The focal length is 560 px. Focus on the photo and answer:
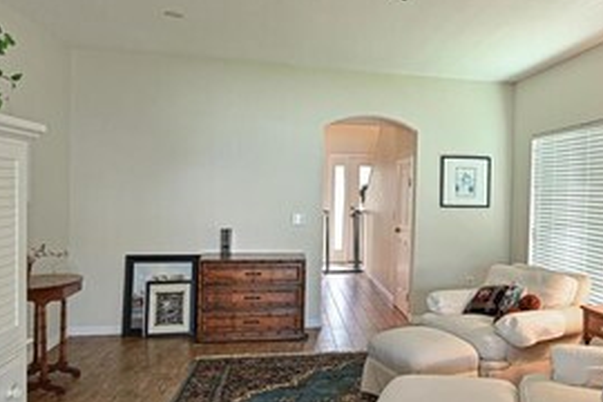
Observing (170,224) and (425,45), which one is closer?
(425,45)

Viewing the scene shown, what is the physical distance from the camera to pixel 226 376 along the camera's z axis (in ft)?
14.8

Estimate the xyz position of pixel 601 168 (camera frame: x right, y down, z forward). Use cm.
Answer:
(251, -27, 420)

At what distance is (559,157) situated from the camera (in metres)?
4.98

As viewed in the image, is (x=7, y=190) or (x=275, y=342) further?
(x=275, y=342)

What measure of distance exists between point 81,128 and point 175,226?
49.2 inches

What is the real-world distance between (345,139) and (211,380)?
6277 millimetres

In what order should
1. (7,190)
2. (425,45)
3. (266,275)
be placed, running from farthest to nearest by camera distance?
1. (266,275)
2. (425,45)
3. (7,190)

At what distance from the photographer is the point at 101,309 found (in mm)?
5996

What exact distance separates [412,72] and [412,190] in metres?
1.36

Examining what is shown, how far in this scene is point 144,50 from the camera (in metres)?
5.87

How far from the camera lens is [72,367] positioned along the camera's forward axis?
4924 mm

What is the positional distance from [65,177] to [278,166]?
1.93m

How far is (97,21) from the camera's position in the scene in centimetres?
493

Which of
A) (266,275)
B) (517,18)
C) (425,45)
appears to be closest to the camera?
(517,18)

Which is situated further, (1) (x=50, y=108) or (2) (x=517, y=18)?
(1) (x=50, y=108)

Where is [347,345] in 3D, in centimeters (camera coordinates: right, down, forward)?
(49, 138, 534)

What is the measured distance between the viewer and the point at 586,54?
176 inches

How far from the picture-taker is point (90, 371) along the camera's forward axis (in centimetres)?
487

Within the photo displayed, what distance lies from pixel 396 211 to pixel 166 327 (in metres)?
3.32

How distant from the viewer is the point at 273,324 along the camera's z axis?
18.4 ft

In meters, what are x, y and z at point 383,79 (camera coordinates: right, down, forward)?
(0.95, -1.33, 6.08)

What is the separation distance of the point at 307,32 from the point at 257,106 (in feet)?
5.11
